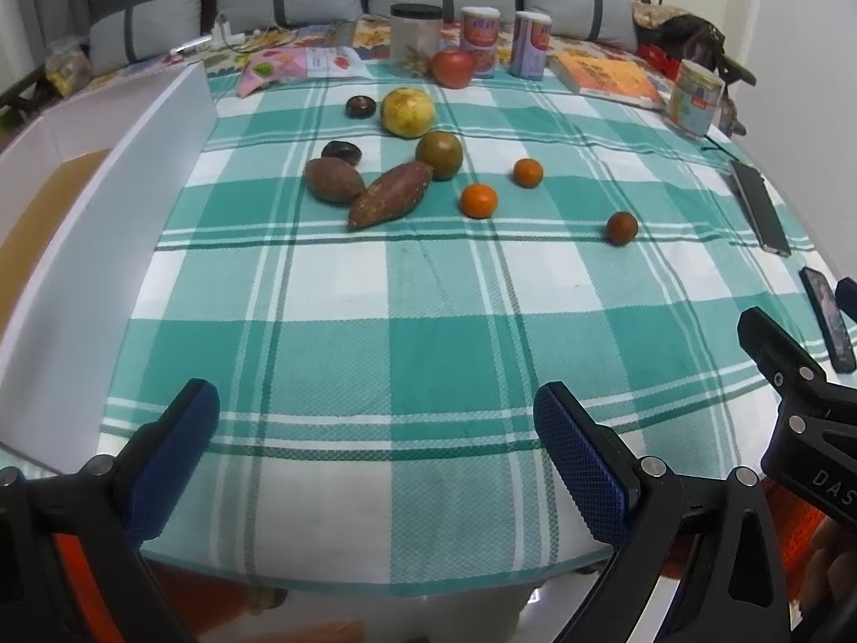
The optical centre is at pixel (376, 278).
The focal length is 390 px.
> What would the coordinates of the red apple be in the camera's reference frame (x right, y up, z forward), in meters?
[0.118, 0.304, 0.503]
